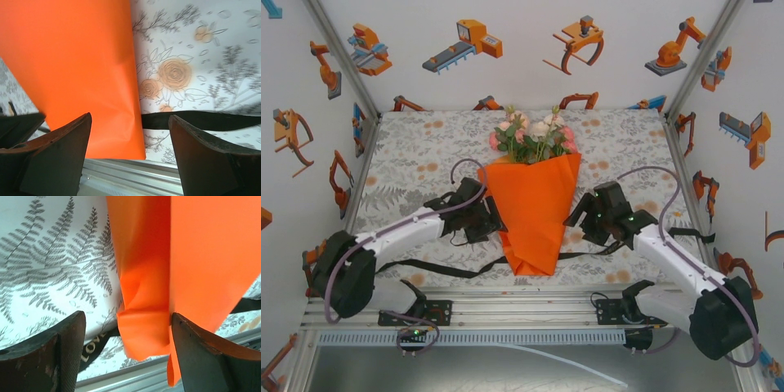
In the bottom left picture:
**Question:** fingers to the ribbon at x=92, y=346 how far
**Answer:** 85 mm

